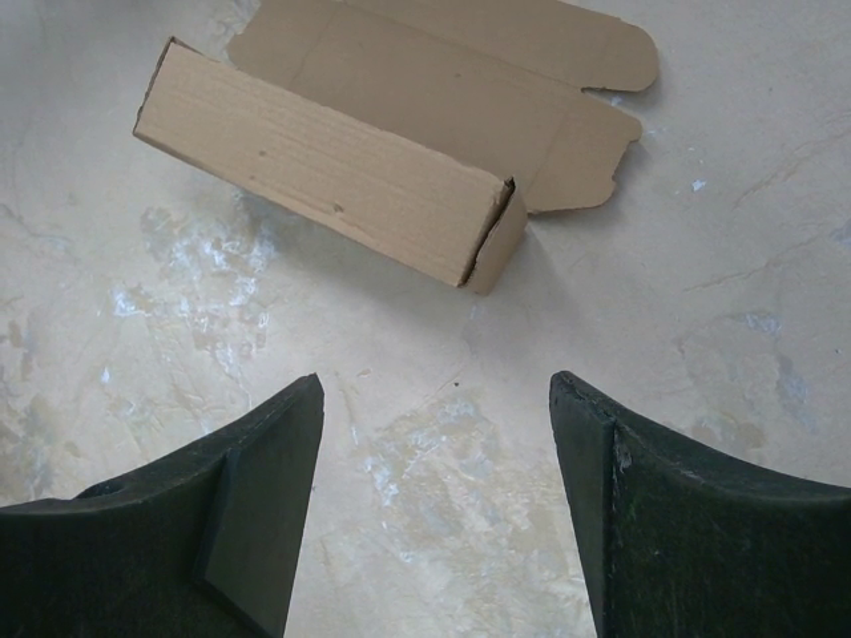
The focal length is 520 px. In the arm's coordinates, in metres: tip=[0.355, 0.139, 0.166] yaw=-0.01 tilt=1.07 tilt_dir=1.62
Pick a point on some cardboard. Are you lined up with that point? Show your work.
Cardboard: at (442, 215)
Spot straight below the gripper: (464, 399)
Offset right in the image ≈ -0.002 m
Offset up in the image ≈ 0.072 m
Image right, in the arm's axes = (cos(yaw), sin(yaw)) = (cos(-0.01), sin(-0.01)) = (1.000, -0.010)
Image up, in the arm's axes = (-sin(yaw), cos(yaw)) = (0.010, 1.000)
Move = offset right × image right + offset up × image up = -0.002 × (1.000, -0.010) + 0.072 × (0.010, 1.000) = (-0.001, 0.072) m
New position = tip + move = (0.355, 0.139) + (-0.001, 0.072) = (0.354, 0.211) m
Distance to move = √((-0.001)² + 0.072²) = 0.072 m
Lined up (within 0.02 m)? 0.072 ≥ 0.02, so no
